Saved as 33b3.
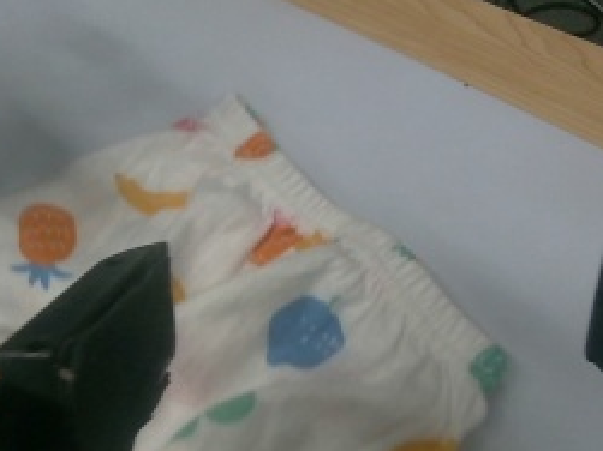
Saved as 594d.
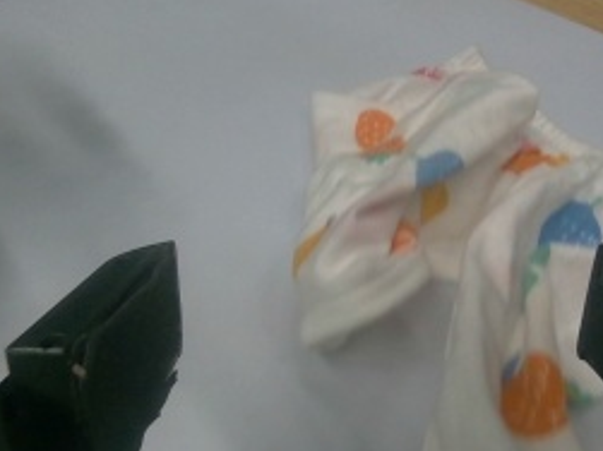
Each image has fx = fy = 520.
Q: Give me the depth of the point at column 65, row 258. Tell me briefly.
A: 24.2 centimetres from the camera.
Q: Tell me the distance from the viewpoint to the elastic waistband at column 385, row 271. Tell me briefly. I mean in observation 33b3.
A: I'd say 18.4 centimetres.
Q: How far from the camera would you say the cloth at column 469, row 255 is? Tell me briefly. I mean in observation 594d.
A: Roughly 18.1 centimetres.
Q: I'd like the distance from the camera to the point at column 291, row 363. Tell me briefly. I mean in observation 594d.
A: That's 19.5 centimetres.
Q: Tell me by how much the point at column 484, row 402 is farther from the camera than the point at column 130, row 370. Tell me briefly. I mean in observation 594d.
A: Estimated 6.5 centimetres.
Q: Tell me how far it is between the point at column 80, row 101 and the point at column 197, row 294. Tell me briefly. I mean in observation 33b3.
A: Looks like 14.5 centimetres.
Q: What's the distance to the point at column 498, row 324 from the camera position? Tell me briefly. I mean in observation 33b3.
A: The depth is 18.8 centimetres.
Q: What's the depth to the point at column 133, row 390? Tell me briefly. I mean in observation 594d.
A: Around 7.4 centimetres.
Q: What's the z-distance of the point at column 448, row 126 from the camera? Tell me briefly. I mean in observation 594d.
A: 20.1 centimetres or so.
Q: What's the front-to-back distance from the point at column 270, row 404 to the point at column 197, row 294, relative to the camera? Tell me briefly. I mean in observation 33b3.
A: By about 4.8 centimetres.
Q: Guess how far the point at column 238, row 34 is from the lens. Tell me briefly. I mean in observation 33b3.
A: Estimated at 30.5 centimetres.
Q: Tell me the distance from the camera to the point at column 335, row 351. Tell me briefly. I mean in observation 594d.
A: 19.7 centimetres, roughly.
